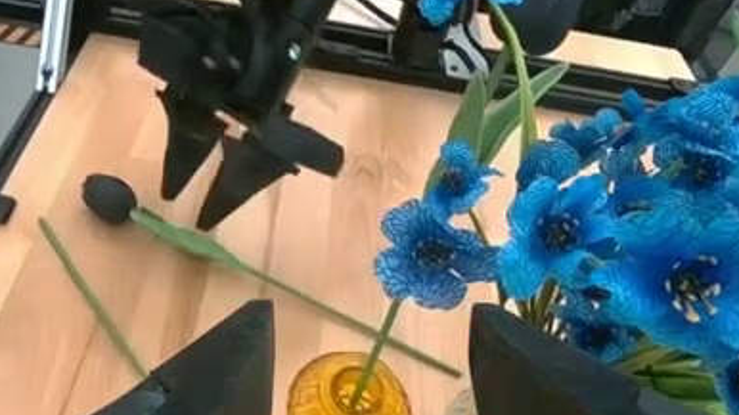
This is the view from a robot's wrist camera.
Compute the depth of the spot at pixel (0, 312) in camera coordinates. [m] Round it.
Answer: 0.42m
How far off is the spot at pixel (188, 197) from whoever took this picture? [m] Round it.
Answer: 0.53m
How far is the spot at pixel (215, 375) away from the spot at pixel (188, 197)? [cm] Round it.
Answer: 48cm
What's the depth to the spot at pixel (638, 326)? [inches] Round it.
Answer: 5in
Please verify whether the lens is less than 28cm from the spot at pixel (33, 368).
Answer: No
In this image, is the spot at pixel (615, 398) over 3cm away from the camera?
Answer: Yes
